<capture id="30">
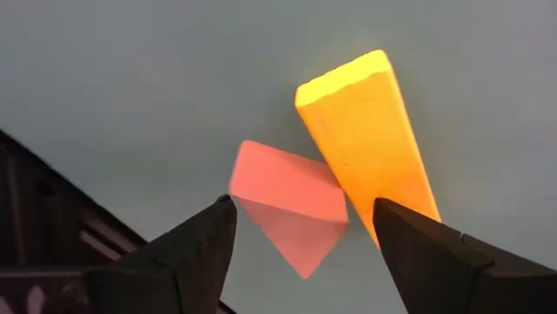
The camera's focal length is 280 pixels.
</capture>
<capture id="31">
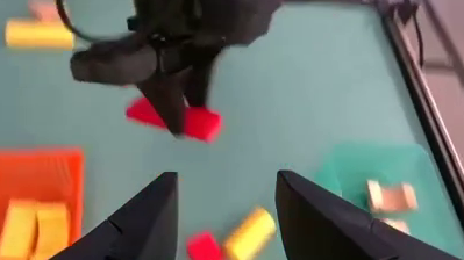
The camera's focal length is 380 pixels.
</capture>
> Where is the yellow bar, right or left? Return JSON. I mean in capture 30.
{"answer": "right"}
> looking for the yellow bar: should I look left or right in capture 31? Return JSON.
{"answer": "left"}
